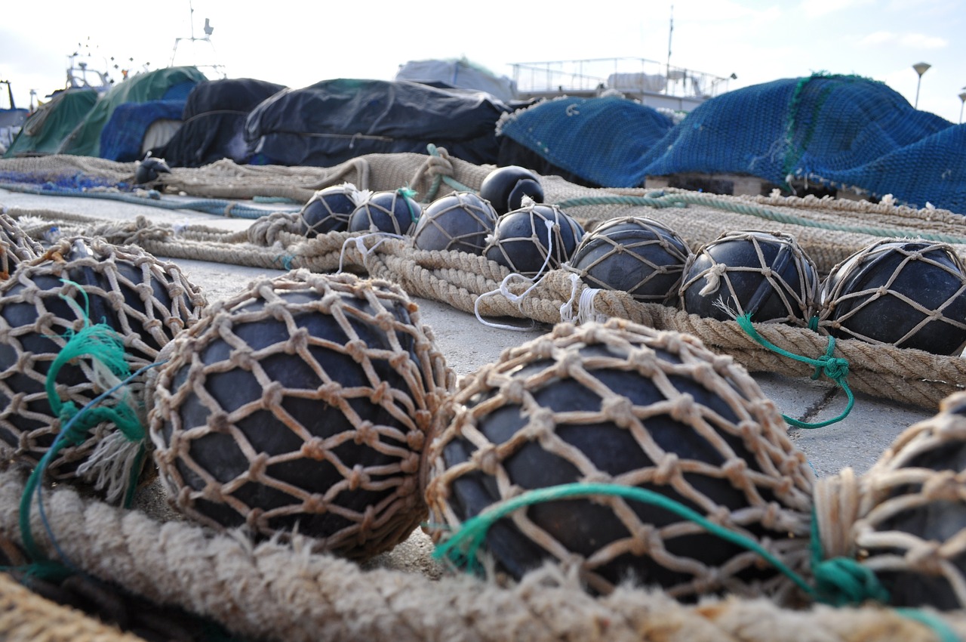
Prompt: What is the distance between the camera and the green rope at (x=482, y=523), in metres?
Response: Roughly 0.608 m.

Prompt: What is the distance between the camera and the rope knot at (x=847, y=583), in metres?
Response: Roughly 0.564 m.

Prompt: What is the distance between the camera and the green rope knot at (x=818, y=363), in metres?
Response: Roughly 1.120 m.

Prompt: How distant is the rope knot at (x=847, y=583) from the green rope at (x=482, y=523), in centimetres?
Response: Just about 21.5 cm.

